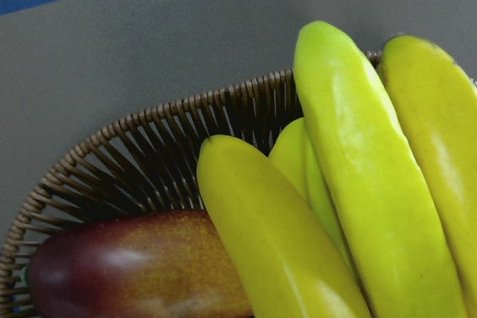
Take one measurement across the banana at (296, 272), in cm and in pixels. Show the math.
Physical size ≈ 4.0 cm
Edge pixels: (246, 291), (340, 256)
Size in the image = sqrt((340 - 246)^2 + (291 - 256)^2) = 100 px
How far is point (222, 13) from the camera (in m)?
0.242
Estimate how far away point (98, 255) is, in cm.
17.5
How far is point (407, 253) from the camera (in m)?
0.140
